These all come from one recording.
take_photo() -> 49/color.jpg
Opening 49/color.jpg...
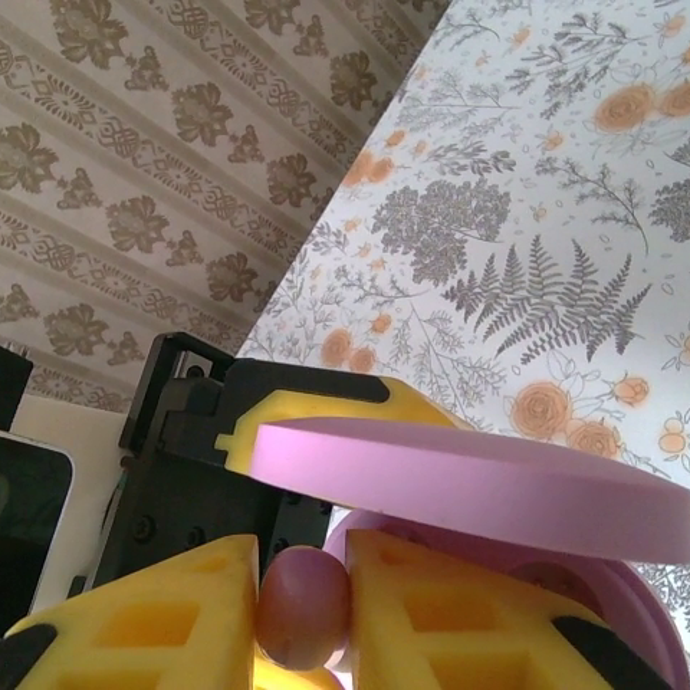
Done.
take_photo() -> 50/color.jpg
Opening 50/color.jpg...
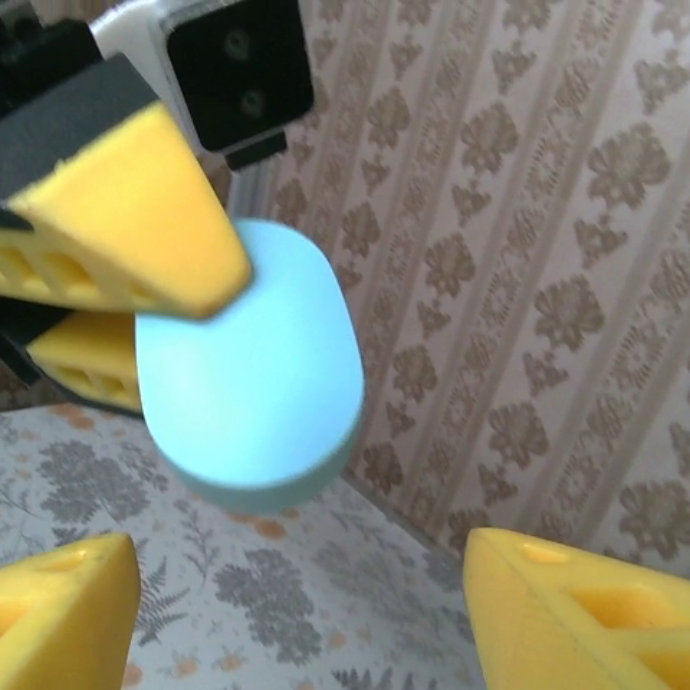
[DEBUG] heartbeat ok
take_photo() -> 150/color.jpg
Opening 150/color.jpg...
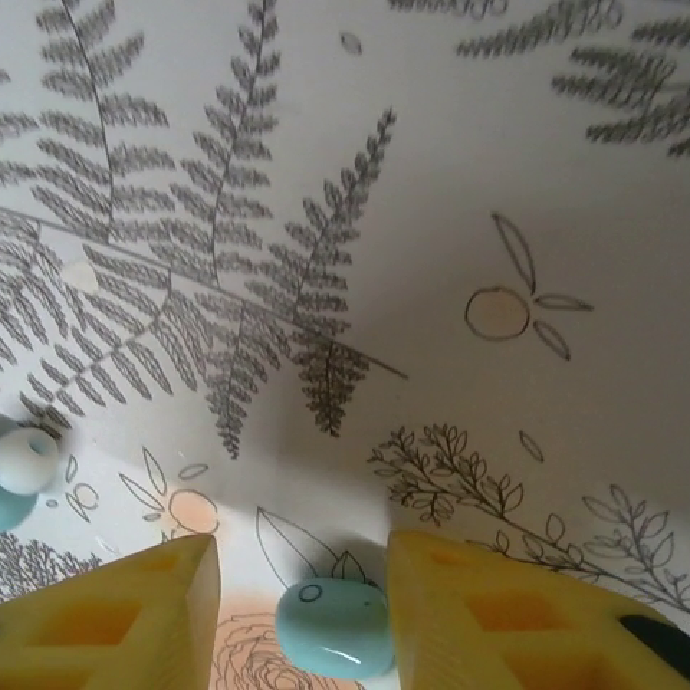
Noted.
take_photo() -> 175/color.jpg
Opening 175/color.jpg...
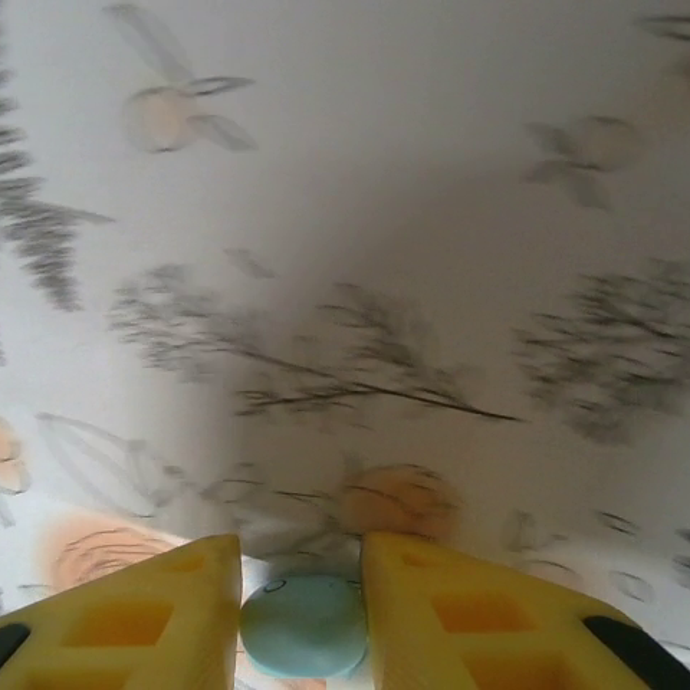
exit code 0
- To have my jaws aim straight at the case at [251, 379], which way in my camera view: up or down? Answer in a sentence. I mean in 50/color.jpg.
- In the wrist camera image, pointing straight at the case at [251, 379] requires the gripper to move up.
